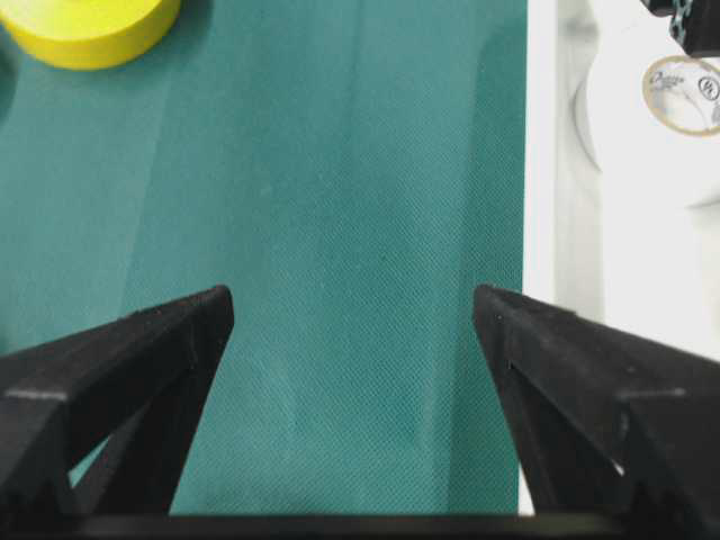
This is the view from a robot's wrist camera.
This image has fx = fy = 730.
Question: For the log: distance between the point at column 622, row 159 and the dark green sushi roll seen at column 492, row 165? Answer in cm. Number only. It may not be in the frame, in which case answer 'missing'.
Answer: missing

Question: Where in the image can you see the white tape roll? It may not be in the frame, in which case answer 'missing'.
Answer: column 653, row 124

